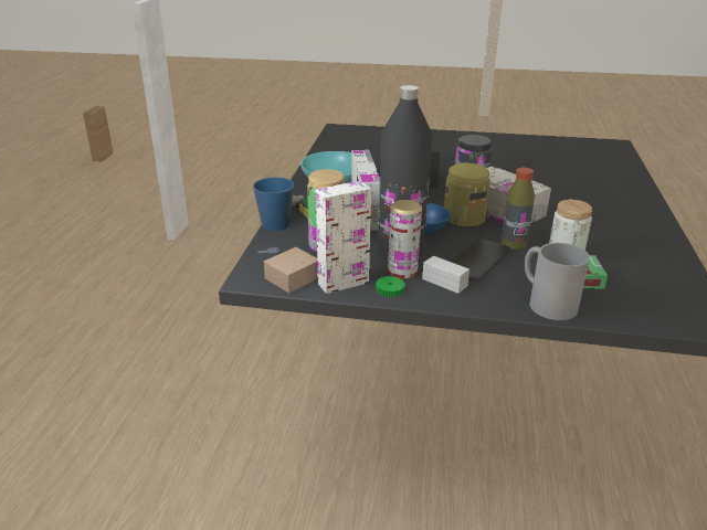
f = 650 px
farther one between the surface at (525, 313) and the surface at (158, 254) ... surface at (158, 254)
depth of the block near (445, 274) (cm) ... 111.2
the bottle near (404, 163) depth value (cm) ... 110.4
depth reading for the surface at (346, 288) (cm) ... 112.0
